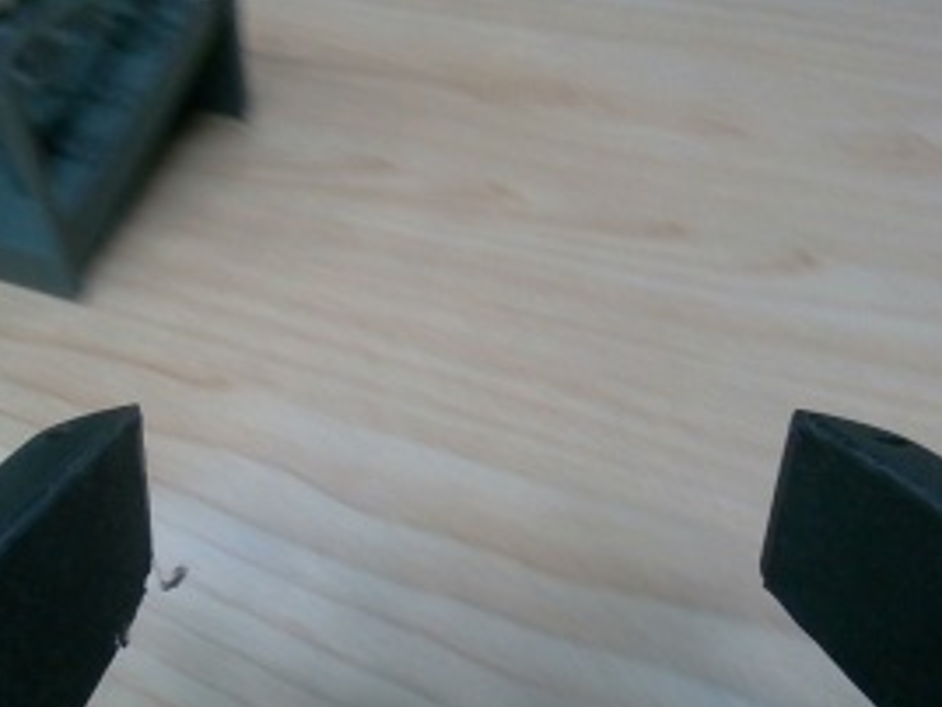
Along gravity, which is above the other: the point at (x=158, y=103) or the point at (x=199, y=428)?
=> The point at (x=158, y=103).
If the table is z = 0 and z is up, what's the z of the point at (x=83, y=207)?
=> 1.7 cm.
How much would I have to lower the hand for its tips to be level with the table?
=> 3.6 cm.
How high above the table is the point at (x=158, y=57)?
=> 3.4 cm.
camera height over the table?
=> 12.7 cm.
